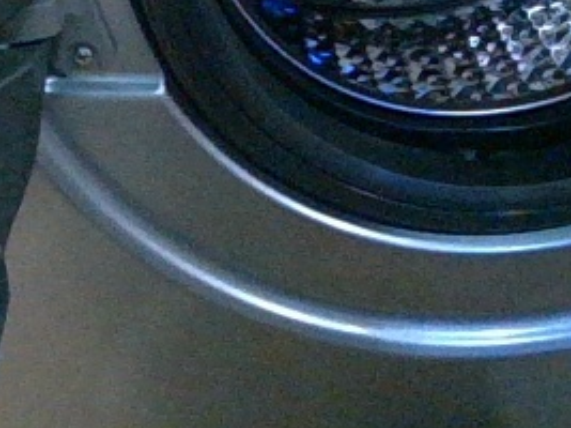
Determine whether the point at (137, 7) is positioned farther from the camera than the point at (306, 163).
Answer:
No
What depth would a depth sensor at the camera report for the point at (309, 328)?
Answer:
49.6 cm
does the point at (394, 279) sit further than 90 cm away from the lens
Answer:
No
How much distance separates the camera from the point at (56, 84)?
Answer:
38.7 cm
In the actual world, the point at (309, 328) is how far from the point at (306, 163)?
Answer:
10.4 cm
